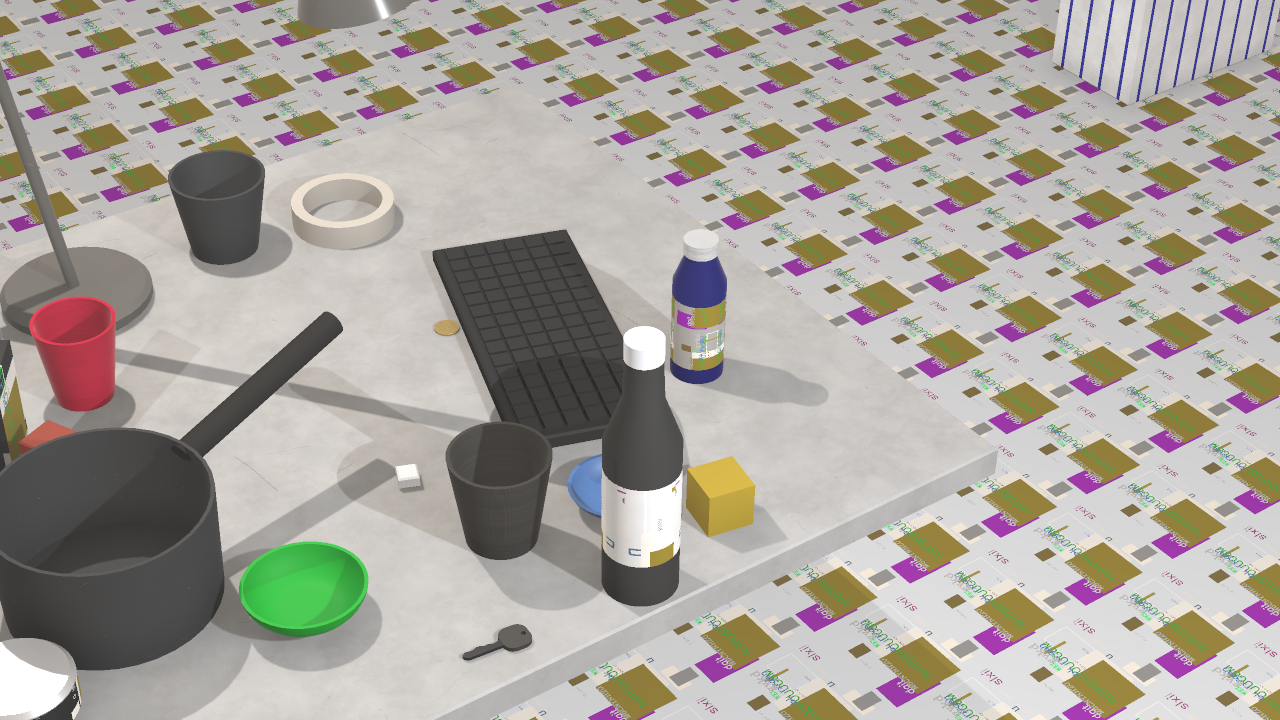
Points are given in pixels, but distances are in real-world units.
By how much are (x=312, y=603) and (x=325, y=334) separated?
0.731 ft

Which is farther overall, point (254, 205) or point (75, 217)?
point (75, 217)

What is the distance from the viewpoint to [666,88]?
397.0 centimetres

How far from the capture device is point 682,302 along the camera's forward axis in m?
1.81

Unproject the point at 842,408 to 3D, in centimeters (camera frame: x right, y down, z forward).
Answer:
(17.4, 4.2, 182.9)

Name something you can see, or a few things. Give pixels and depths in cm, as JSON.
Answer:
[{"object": "coin", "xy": [446, 327], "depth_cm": 191.3}, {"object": "pot", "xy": [124, 523], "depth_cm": 169.0}]

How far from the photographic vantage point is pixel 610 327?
189.6 centimetres

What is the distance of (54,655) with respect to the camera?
152.8cm

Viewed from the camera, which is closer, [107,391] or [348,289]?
[107,391]

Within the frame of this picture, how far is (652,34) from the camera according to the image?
4.14 metres

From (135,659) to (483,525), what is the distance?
277 millimetres

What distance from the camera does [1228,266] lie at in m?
3.52

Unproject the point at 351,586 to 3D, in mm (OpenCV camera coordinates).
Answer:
(-220, 173, 1626)

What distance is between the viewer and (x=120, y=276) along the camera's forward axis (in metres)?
1.94

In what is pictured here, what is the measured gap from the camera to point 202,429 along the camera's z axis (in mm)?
1637

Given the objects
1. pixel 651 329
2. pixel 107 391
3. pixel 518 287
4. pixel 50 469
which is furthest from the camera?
pixel 518 287

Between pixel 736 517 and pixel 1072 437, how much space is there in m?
1.56

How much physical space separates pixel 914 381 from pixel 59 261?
164.1 cm
